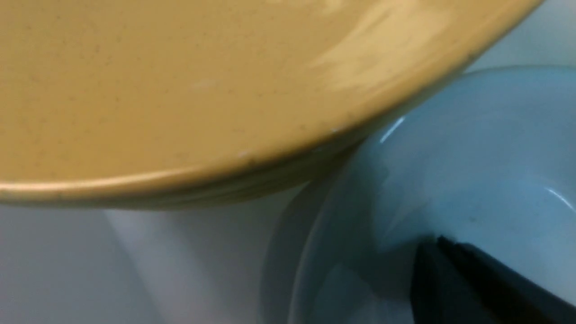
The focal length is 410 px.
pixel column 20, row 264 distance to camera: 197 mm
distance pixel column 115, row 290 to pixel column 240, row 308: 60 mm
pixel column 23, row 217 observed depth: 198 mm
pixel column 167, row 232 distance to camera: 193 mm
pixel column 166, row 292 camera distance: 191 mm
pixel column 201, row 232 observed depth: 192 mm
